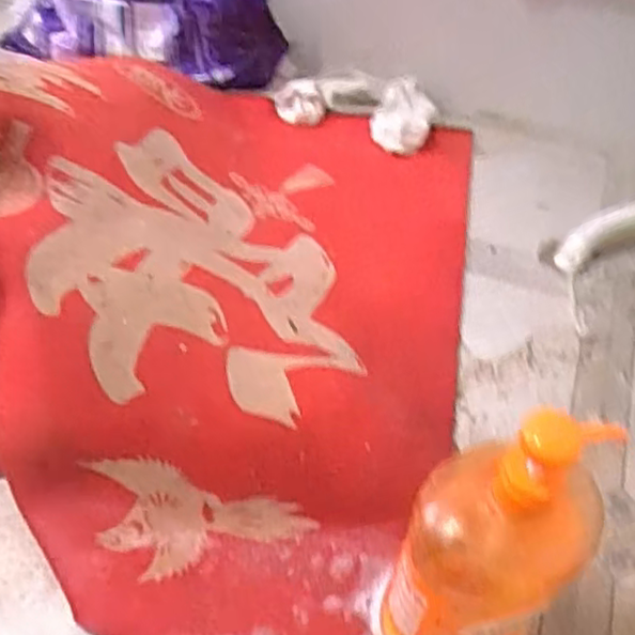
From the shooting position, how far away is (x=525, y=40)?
3.259 ft

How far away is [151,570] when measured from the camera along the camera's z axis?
57.4 cm

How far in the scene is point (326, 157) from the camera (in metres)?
0.93

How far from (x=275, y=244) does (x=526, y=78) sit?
1.605 feet

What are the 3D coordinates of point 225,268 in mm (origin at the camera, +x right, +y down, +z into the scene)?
(-82, -43, 659)

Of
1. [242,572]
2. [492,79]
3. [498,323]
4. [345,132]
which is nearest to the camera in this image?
[242,572]

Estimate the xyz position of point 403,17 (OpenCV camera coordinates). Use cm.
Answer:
(12.7, -43.8, 107.6)

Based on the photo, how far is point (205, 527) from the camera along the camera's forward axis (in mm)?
600

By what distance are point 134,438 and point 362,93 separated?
0.61m

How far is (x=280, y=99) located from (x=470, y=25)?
0.994ft

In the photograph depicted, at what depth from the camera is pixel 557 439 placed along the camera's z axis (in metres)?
0.37

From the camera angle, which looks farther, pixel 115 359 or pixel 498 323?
pixel 498 323

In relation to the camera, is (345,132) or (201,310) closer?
(201,310)

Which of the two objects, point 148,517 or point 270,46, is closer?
point 148,517

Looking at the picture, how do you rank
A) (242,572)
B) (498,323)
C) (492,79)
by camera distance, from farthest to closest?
(492,79), (498,323), (242,572)

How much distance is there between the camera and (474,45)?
3.507 ft

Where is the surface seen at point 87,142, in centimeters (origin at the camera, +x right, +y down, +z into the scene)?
(-19.1, -14.5, 62.9)

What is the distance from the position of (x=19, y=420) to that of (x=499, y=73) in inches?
32.30

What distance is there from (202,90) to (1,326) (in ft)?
1.70

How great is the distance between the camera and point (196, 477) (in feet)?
1.98

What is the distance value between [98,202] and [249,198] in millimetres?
245

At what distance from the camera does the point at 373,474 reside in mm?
602

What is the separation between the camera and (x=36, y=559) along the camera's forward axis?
1.900 ft
